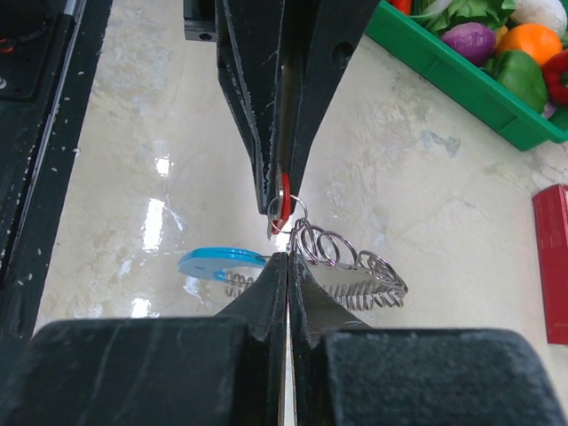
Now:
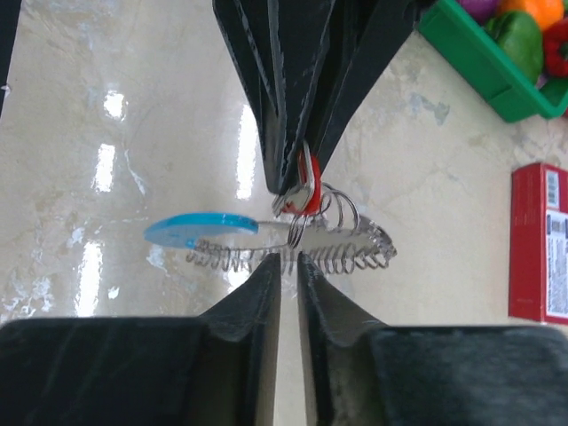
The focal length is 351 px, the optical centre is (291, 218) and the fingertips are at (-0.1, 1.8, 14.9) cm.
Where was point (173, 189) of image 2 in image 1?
[206, 225]
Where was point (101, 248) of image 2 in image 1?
[145, 278]
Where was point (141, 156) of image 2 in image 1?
[179, 198]
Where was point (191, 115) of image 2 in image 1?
[221, 162]
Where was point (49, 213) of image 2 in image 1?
[104, 249]
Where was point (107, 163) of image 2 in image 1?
[152, 206]
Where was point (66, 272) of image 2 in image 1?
[115, 299]
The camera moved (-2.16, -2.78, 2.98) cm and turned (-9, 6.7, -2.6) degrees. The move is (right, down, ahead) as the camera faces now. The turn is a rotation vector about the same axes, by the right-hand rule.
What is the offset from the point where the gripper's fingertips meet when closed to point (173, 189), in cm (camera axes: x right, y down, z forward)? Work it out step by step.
Same point in image 1: (206, 225)
Lens distortion: small
Corrected for the turn = (206, 225) rotated by (9, -6.7, 2.6) degrees = (161, 164)
Disparity in y = 164 - 189 = -25 px
Pixels from centre = 164 - 218 = -54 px
Depth = (focal length * move down - pixels from centre * move ahead) / disparity = (351 * (-2.78) - (-54) * 2.98) / (-25) = (-975.78 - (-160.92)) / (-25) = -814.86 / (-25) = 32.6 cm
Right of the camera = (x - centre x) * depth / focal length = (173 - 291) * 32.6 / 351 = -11.0 cm
Down from the camera = (y - centre y) * depth / focal length = (189 - 218) * 32.6 / 351 = -2.7 cm
Offset = (right, down, depth) - fingertips = (-11.0, -2.7, 32.6) - (-0.1, 1.8, 14.9) = (-10.9, -4.5, 17.7) cm
Between the fingers? no
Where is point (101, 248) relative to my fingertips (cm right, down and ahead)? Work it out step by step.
Same point in image 1: (145, 278)
Lens distortion: small
Corrected for the turn = (145, 278) rotated by (9, -6.7, 2.6) degrees = (95, 216)
Disparity in y = 216 - 248 = -32 px
Pixels from centre = 216 - 218 = -2 px
Depth = (focal length * move down - pixels from centre * move ahead) / disparity = (351 * (-2.78) - (-2) * 2.98) / (-32) = (-975.78 - (-5.96)) / (-32) = -969.82 / (-32) = 30.3 cm
Right of the camera: about -16.6 cm
Down from the camera: about 2.6 cm
Offset = (right, down, depth) - fingertips = (-16.6, 2.6, 30.3) - (-0.1, 1.8, 14.9) = (-16.5, 0.8, 15.4) cm
Between the fingers? no
